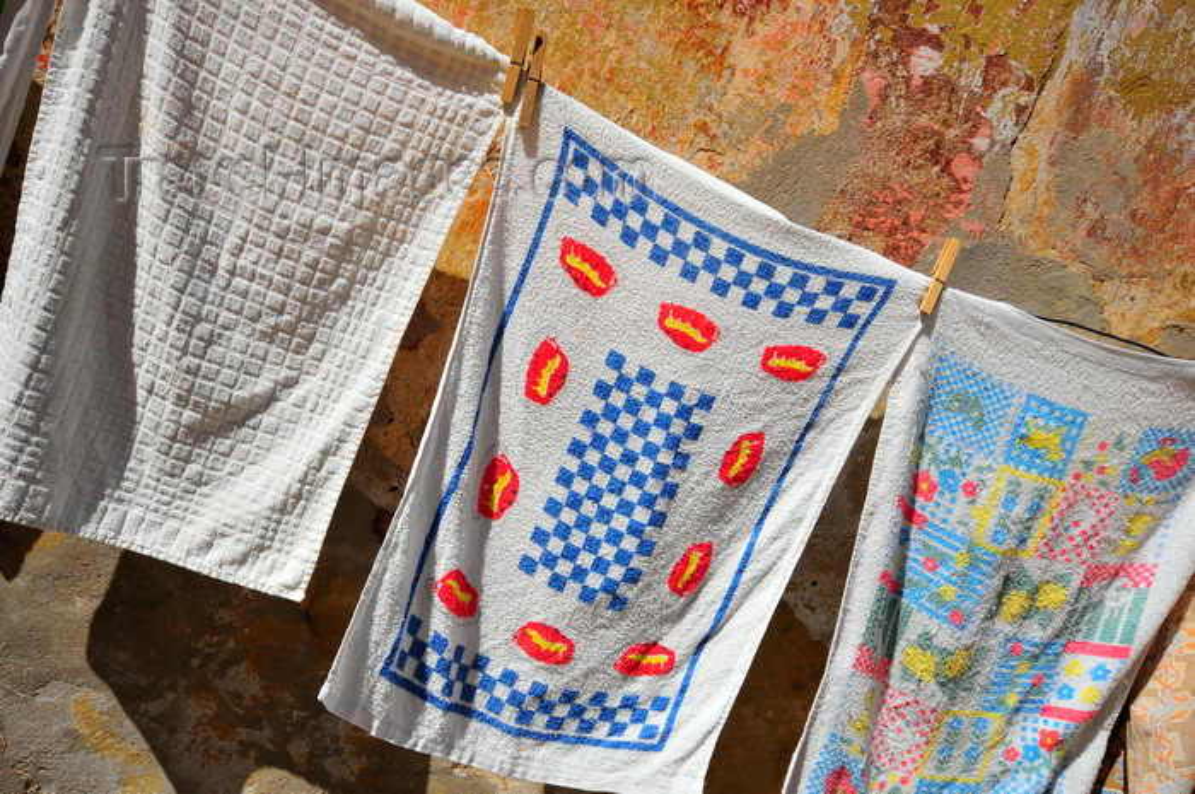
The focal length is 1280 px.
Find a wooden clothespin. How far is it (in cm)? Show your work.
Pixel: (518, 53)
Endpoints: (507, 103), (528, 9)
Apparent size = √((528 - 507)² + (103 - 9)²) = 96 px
Physical size ≈ 7.0 cm
Depth = focal length · physical size / apparent size = 1280 · 7.0 / 96 = 93.3 cm
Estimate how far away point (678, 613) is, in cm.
106.0
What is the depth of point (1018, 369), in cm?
103.1
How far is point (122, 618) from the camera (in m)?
1.184
